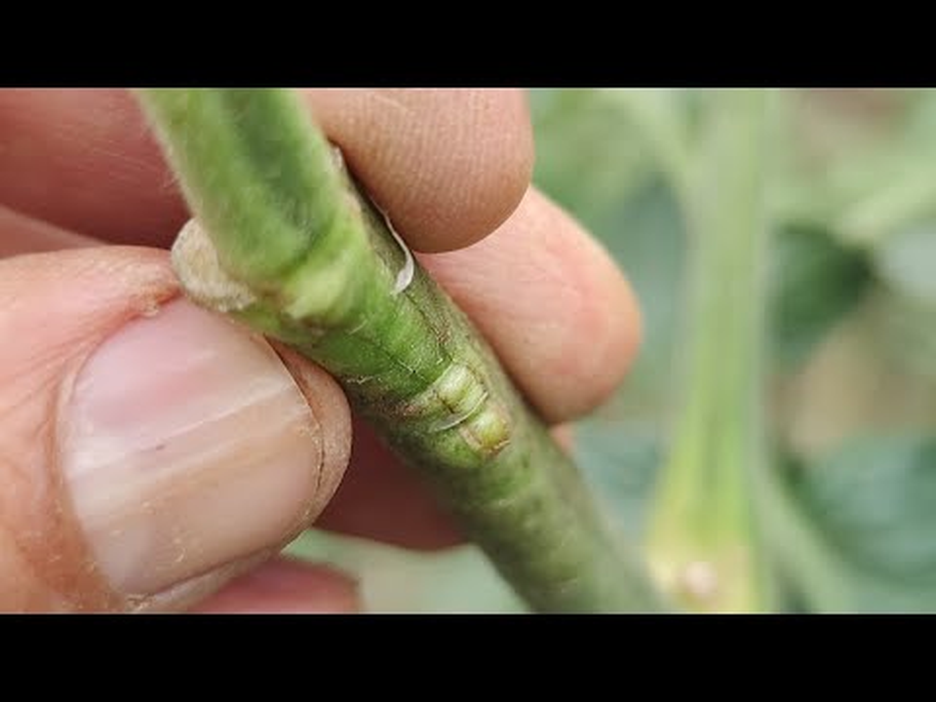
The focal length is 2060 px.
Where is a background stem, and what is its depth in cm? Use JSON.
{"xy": [720, 371], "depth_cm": 19.7}
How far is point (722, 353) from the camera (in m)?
0.197
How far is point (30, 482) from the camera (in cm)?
13.5
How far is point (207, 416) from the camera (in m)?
0.136
